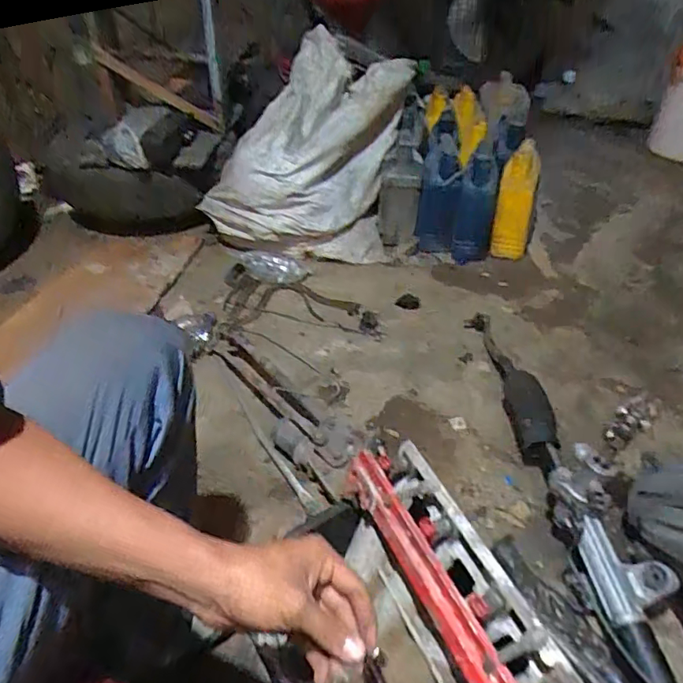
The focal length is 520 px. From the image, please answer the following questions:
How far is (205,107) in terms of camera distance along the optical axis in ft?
4.777

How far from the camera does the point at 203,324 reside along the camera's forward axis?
49.20 inches

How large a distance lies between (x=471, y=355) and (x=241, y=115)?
101.9cm

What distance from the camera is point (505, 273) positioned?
138.2 centimetres

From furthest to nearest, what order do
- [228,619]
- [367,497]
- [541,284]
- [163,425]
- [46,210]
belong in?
[46,210] > [541,284] > [367,497] > [163,425] > [228,619]

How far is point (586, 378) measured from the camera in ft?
3.691

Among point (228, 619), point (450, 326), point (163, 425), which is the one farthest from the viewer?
point (450, 326)

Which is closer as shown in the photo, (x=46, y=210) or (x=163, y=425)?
(x=163, y=425)

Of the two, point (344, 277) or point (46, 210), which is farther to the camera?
point (46, 210)

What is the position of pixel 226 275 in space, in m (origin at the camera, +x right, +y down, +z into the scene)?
(-0.299, -0.172, 1.357)

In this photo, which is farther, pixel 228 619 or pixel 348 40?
pixel 348 40

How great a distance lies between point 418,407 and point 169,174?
92.5 cm

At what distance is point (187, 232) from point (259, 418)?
0.662 meters

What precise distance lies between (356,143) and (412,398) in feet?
2.344

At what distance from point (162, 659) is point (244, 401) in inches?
20.39

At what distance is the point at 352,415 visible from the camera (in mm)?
1031

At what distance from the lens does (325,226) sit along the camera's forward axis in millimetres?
1345

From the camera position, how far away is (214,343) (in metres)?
1.136

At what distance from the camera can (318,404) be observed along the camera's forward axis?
3.178ft

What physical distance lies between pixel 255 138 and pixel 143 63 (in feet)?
1.436

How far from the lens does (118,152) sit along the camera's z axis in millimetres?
1281

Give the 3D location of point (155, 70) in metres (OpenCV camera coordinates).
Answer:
(-0.506, -0.738, 1.419)

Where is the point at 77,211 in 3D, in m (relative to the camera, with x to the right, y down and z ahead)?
(-0.780, -0.383, 1.540)
